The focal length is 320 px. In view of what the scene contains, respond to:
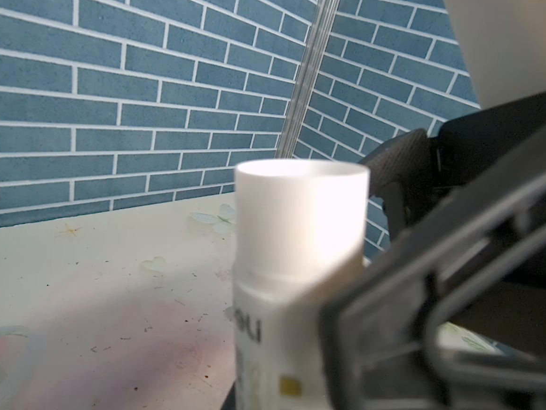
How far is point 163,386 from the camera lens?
329 millimetres

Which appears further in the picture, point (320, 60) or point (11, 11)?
point (320, 60)

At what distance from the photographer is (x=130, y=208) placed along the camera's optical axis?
57.7 centimetres

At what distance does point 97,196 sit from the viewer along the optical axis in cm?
55.9

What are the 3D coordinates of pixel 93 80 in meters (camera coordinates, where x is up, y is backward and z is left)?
(0.168, -0.473, 0.258)

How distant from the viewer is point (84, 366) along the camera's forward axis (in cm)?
32.5

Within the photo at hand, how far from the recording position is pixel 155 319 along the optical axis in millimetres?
393

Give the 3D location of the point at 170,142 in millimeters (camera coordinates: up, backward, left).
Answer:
(109, -606, 192)

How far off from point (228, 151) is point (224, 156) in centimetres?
1.6

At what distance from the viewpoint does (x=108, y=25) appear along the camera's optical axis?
0.454 metres

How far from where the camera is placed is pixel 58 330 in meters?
0.350

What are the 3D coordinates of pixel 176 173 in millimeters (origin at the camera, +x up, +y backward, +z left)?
(58, -651, 193)

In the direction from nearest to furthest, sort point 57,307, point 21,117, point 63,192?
point 57,307 < point 21,117 < point 63,192

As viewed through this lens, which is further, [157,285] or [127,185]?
[127,185]

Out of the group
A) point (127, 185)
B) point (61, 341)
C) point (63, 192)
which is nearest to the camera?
point (61, 341)

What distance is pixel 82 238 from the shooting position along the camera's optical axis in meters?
0.481

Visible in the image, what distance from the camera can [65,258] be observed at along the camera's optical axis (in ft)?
1.441

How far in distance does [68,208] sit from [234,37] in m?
0.399

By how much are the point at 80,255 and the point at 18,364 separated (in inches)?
6.28

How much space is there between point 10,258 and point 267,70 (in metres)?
0.534

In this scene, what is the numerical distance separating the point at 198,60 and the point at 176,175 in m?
0.210

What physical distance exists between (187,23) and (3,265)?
411 millimetres

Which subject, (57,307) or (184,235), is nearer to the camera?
(57,307)
